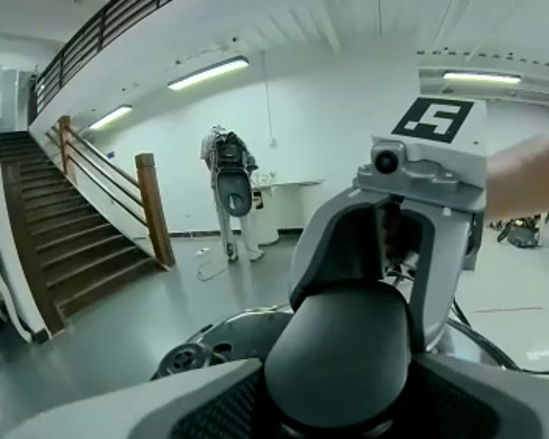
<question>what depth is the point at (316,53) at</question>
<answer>9.0 ft, roughly.</answer>
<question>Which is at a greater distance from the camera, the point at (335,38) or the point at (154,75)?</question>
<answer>The point at (154,75), I'd say.</answer>
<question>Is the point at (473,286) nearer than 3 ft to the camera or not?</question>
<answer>no</answer>
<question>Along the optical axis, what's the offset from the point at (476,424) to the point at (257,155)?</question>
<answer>Around 10.9 ft, I think.</answer>
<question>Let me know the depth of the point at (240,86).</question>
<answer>It's roughly 10.7 ft from the lens.</answer>
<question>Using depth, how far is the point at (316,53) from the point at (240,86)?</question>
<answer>It's about 3.8 ft.</answer>
